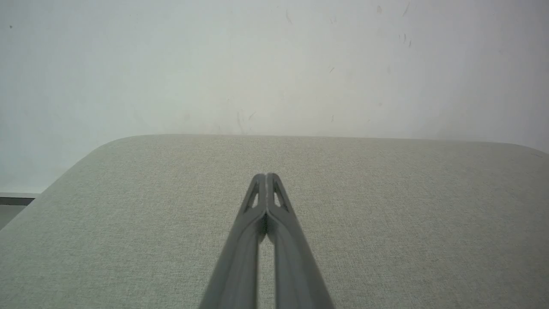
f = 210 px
From where the picture was taken, the spot at x=476, y=288 is about 19.1 cm away.
The depth offset of the spot at x=315, y=172 relative to the spot at x=495, y=265 is 12.1 cm.
The spot at x=156, y=237 and the spot at x=495, y=265 sit about 36.0 cm from each other.
Measured from the camera, the spot at x=156, y=237 is 22.7 cm away.
The depth of the spot at x=185, y=137 is 45.7 cm.
The camera sees the spot at x=420, y=192 at a depth of 29.6 cm.
